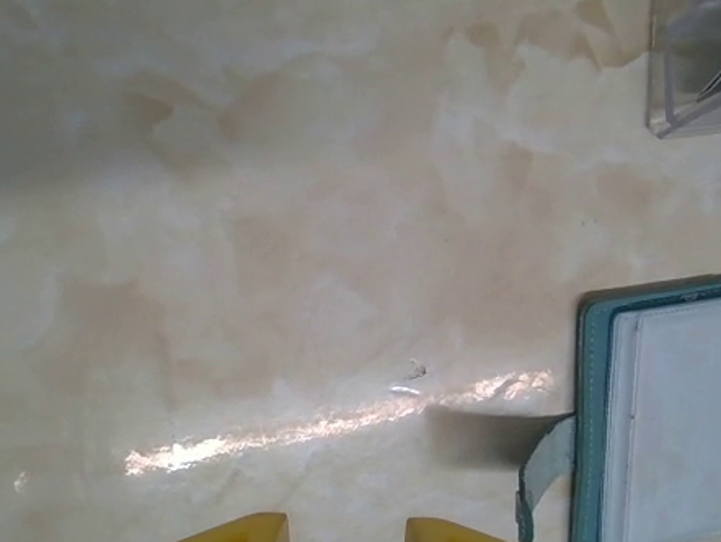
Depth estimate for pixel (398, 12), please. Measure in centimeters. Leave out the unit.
18.1
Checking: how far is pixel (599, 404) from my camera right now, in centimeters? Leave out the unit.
22.0
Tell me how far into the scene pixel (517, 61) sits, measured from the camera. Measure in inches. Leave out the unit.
7.6
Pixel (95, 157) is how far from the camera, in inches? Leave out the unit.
6.4
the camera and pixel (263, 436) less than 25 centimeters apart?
Yes
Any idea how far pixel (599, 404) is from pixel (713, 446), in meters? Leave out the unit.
0.055
